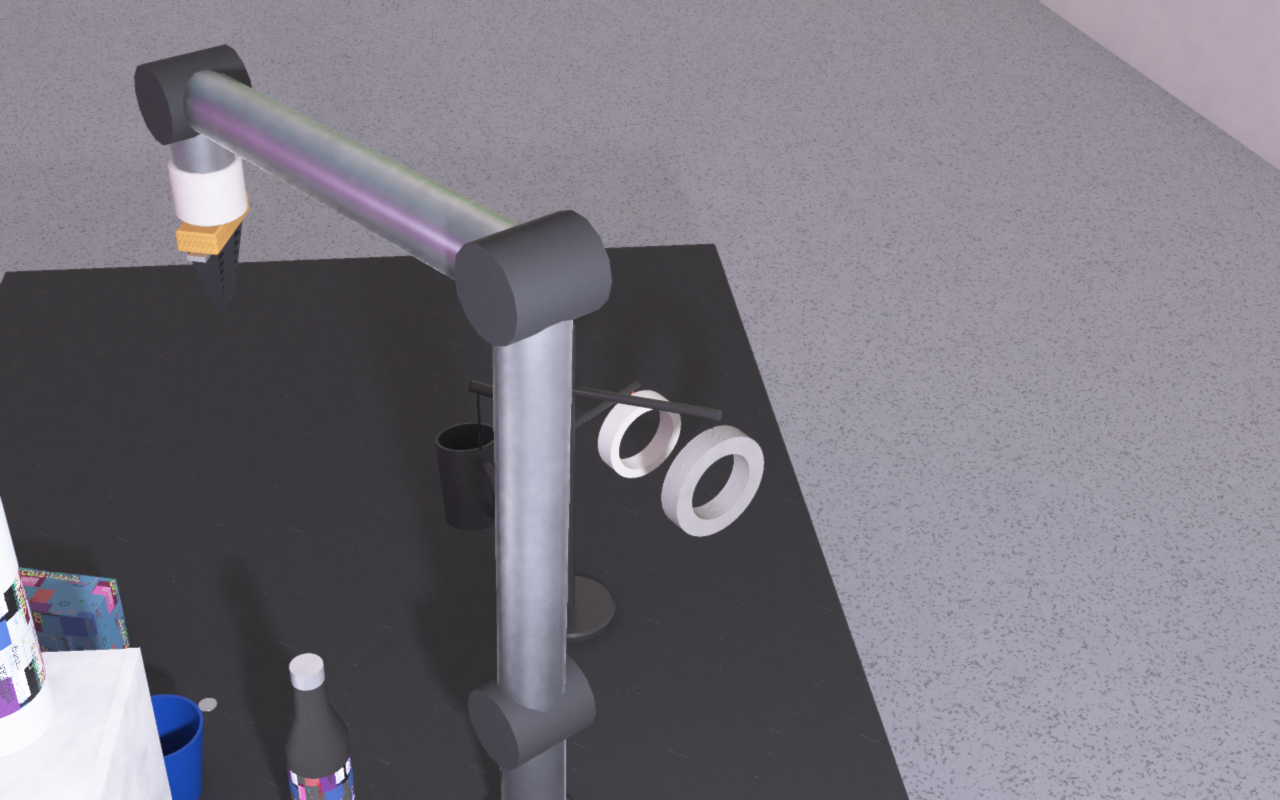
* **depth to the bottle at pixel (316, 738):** 4.7 ft
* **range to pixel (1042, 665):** 9.2 ft
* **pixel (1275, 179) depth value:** 14.7 ft
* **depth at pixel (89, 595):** 5.5 ft
